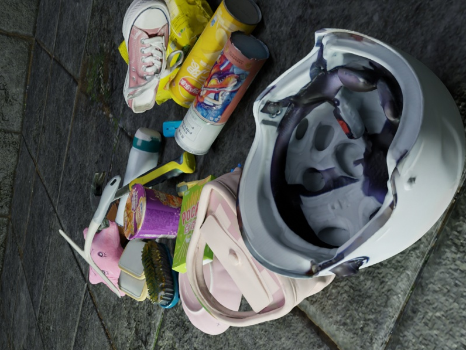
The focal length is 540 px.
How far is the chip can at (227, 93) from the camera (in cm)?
89.5
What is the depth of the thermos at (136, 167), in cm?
120.7
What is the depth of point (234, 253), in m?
0.70
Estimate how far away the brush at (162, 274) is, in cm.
104.1
